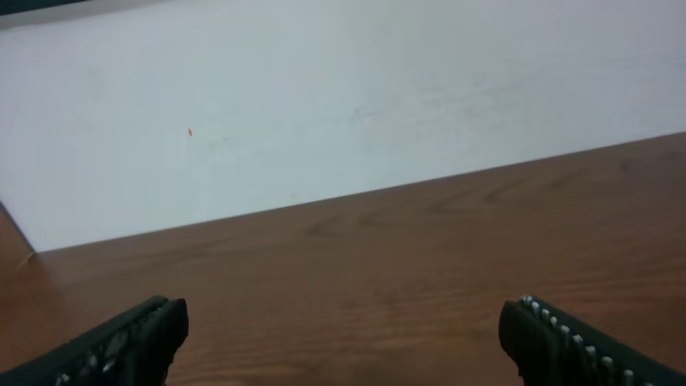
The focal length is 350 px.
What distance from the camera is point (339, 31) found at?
531 millimetres

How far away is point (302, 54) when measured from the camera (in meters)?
0.539

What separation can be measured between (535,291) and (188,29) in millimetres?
577

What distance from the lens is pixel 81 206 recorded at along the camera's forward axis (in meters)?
0.609

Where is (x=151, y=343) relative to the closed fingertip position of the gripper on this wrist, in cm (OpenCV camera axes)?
(-4.4, 0.1, -1.5)

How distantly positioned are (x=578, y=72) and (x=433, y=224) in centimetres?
37.4

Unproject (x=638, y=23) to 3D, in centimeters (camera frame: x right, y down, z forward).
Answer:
(47.8, -27.8, 56.4)

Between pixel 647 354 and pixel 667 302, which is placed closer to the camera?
pixel 647 354

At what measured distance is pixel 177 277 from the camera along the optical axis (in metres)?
0.501

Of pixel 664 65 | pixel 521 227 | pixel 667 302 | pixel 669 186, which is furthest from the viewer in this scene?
pixel 664 65

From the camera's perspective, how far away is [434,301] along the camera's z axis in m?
0.384

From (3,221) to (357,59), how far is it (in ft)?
2.158

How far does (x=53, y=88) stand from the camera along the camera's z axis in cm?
52.7

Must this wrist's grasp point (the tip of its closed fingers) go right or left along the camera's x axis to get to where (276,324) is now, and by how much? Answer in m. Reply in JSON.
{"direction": "left", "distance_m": 0.077}

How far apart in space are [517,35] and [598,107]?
0.214 meters

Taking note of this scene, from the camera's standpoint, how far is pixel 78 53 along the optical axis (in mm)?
511

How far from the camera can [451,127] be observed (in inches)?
23.96

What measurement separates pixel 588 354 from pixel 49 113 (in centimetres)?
71.5

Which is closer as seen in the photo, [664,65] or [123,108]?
[123,108]

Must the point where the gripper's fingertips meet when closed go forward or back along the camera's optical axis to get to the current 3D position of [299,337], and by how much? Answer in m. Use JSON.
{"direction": "forward", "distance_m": 0.275}

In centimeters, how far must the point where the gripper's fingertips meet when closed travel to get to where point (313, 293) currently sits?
34.5

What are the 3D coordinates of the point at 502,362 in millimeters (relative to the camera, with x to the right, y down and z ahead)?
(140, 151, 308)

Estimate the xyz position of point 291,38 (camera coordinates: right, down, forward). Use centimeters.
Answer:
(-8.3, -23.7, 52.9)

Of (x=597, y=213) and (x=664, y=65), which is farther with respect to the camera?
(x=664, y=65)

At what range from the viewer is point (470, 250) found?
1.486 feet

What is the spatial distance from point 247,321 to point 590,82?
2.186 ft

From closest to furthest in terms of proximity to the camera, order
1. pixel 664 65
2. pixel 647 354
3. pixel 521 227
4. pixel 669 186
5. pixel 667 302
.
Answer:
1. pixel 647 354
2. pixel 667 302
3. pixel 521 227
4. pixel 669 186
5. pixel 664 65
